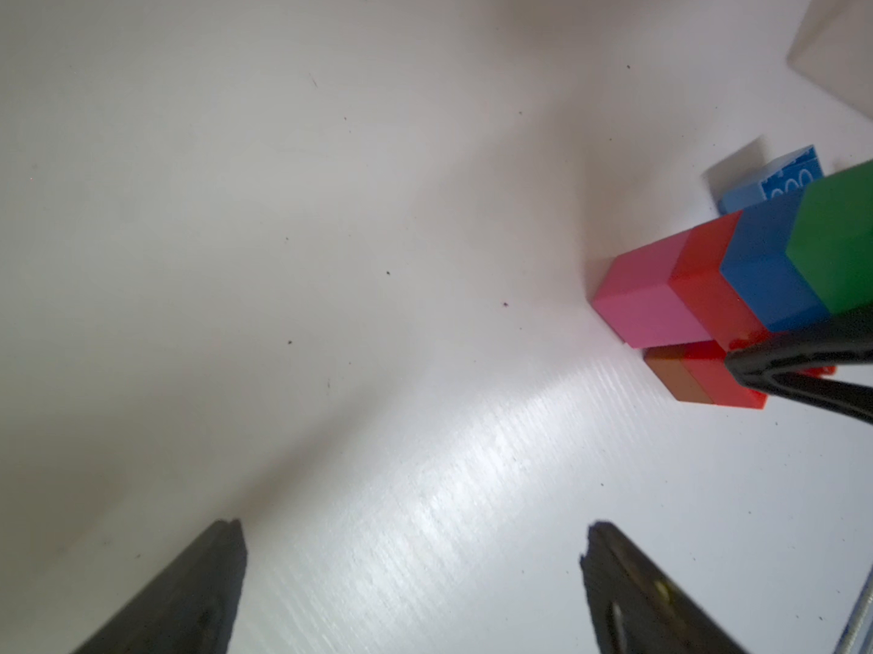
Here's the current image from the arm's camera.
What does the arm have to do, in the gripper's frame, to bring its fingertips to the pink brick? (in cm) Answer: 10 centimeters right, 1 centimeter up and 10 centimeters forward
